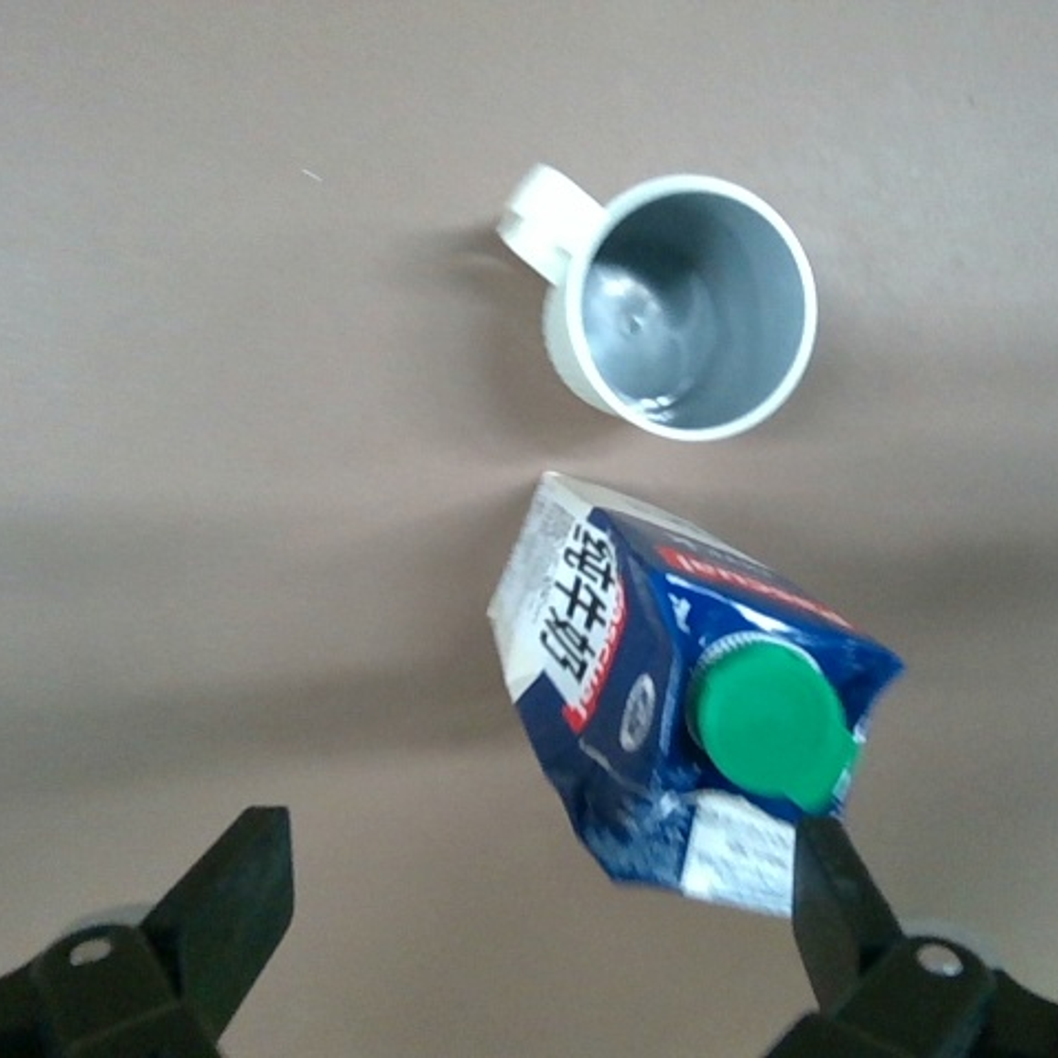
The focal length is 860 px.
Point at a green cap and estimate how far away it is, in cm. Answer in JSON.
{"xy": [772, 730], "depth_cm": 19.0}
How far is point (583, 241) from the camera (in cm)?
25.8
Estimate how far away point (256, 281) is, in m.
0.336
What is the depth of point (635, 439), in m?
0.373
